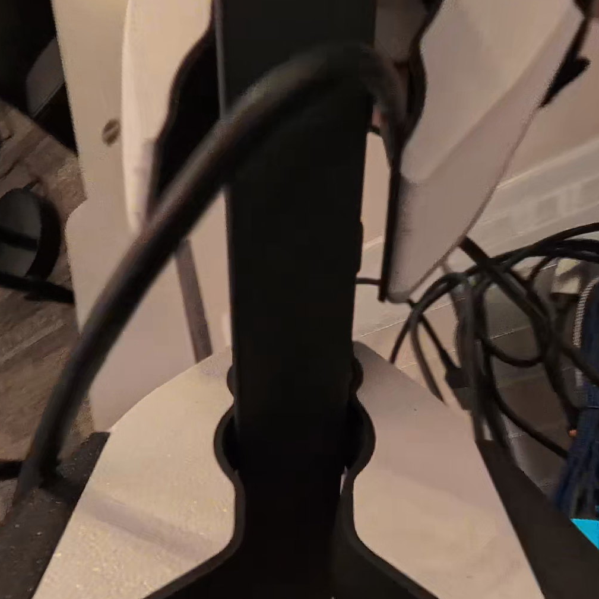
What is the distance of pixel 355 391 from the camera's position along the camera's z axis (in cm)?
10.6

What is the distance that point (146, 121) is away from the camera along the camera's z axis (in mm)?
103

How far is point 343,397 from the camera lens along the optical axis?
3.43 inches

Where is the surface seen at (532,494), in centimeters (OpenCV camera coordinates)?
(4.0, 3.4, 7.7)

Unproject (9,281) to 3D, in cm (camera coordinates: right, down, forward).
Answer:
(-47.0, -1.8, 79.0)

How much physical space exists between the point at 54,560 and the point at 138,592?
14 millimetres

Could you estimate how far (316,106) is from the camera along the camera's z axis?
6.9cm

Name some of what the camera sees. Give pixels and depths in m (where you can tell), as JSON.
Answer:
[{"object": "black hub", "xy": [293, 159], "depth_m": 0.071}, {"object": "blue braided cable", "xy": [589, 436]}, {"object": "black cord", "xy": [163, 211]}]

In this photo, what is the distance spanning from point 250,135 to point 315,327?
31 mm

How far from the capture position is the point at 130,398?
1.614 ft

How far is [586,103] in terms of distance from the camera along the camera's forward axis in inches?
13.80

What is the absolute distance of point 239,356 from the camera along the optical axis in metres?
0.08

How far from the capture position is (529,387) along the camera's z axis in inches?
12.40

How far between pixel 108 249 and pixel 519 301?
44.4 centimetres
